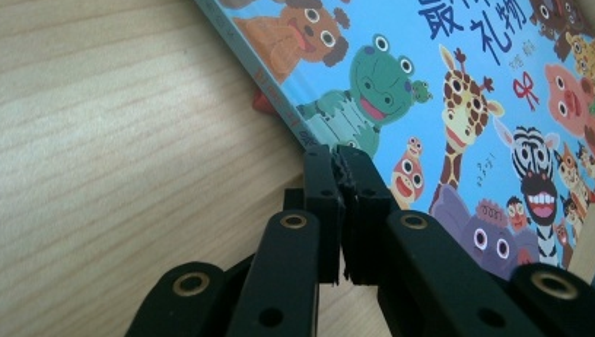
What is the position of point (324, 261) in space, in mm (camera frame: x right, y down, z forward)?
(7, 23, 77)

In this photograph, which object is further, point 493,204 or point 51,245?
point 493,204

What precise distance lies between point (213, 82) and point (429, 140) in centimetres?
9.9

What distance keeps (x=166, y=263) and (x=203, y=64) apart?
0.068m

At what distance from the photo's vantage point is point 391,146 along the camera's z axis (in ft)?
0.424

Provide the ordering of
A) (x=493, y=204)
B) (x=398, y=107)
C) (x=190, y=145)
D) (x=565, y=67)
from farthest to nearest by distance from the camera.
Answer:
(x=565, y=67), (x=493, y=204), (x=398, y=107), (x=190, y=145)

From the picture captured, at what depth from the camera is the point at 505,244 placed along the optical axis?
0.537 feet

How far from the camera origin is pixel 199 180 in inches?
4.13

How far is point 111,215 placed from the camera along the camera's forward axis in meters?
0.092

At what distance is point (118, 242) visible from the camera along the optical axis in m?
0.091

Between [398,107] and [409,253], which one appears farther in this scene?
[398,107]

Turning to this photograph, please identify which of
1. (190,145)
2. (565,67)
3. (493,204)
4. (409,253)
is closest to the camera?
(409,253)

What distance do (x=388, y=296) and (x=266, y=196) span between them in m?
0.056

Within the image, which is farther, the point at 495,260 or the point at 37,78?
the point at 495,260

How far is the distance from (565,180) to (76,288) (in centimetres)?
26.8

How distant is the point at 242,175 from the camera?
0.112 meters

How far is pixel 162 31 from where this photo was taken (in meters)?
0.108

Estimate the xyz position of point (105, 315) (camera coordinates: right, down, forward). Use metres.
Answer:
(-0.053, 0.040, 0.087)

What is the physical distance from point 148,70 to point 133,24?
0.65 inches

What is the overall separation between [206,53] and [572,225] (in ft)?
0.784

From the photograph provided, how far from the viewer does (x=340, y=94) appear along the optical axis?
0.117 meters

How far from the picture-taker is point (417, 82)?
15.1 cm

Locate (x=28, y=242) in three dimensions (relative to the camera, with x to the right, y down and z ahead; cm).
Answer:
(-7.0, 1.9, 8.2)
